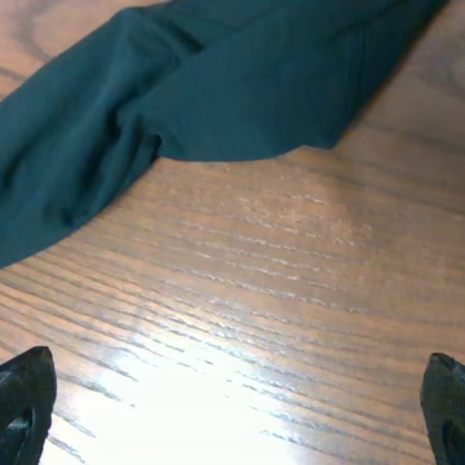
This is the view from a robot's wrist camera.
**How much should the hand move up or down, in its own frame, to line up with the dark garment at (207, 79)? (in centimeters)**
up: 5.2

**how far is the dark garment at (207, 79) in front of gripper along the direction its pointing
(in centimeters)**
15.7

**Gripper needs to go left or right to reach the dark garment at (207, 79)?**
left

